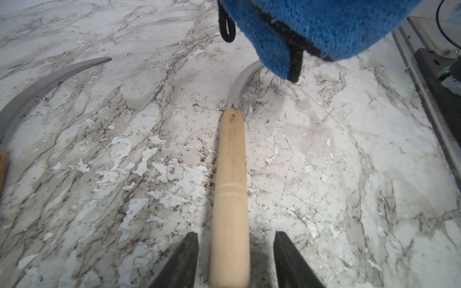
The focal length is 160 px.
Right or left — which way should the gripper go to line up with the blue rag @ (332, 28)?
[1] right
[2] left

[1]

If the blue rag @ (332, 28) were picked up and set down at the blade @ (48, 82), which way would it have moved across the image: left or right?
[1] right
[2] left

[2]

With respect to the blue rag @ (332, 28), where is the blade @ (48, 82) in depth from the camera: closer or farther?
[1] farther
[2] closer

[1]

